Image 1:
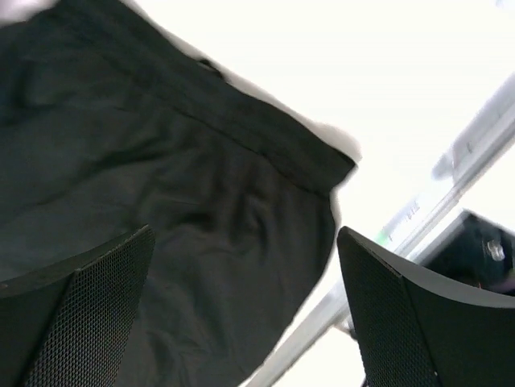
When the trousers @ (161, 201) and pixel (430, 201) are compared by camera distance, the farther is the trousers @ (161, 201).
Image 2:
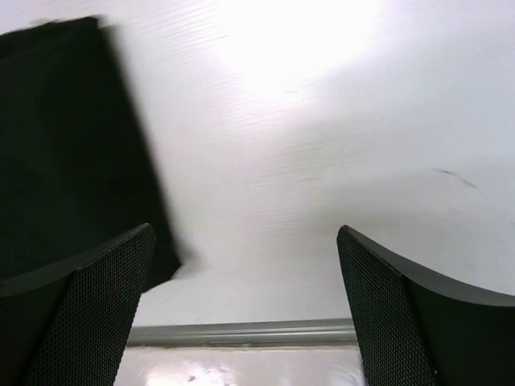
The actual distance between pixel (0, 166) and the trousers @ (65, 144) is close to 4.1 inches.
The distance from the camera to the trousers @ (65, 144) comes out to 13.0 inches.
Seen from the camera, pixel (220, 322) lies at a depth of 14.7 inches.
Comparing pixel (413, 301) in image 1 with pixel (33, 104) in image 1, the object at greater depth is pixel (33, 104) in image 1.
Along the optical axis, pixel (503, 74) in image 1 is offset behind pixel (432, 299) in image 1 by 6.2 inches.
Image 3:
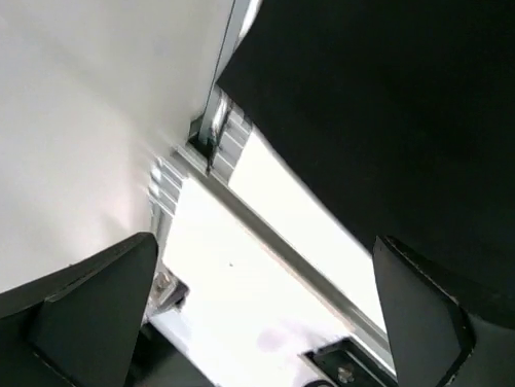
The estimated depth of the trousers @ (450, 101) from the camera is 6.5 inches.
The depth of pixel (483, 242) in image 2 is 10.8 inches.
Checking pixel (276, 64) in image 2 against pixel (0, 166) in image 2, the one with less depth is pixel (276, 64) in image 2.
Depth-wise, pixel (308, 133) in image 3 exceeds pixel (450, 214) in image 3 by 1.2 inches.
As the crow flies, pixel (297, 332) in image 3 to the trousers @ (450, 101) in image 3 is 11.7 inches.
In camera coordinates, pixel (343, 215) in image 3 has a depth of 9.9 inches.
